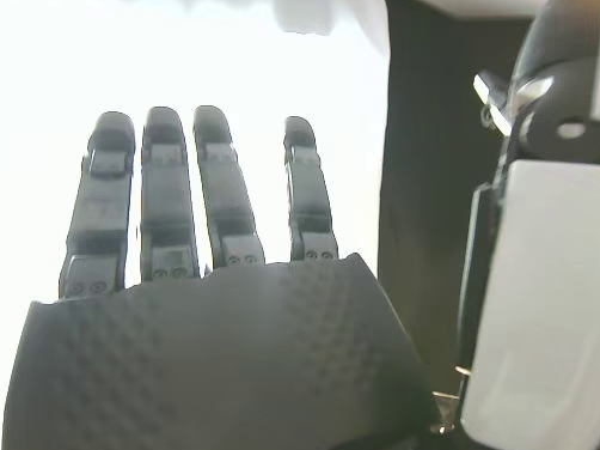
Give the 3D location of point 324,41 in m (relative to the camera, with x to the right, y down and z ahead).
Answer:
(0.032, -0.235, 0.499)

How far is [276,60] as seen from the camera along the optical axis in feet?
1.486

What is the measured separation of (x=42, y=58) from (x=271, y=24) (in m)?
0.236

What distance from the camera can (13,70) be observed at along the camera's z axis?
30.7cm

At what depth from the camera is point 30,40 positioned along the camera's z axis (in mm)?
310

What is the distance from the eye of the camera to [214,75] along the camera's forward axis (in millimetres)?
407

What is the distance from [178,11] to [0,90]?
6.69 inches

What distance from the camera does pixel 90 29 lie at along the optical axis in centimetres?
33.3

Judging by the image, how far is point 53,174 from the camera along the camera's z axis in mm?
337

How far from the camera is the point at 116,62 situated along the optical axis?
349 mm

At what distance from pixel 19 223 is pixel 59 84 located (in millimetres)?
122

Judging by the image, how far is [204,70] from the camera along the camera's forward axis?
400 millimetres

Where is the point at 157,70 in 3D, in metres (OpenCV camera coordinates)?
(-0.135, -0.146, 0.371)

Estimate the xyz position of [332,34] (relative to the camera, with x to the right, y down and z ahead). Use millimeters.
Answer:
(43, -249, 508)

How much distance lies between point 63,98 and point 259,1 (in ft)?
0.752

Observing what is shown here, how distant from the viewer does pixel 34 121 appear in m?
0.322
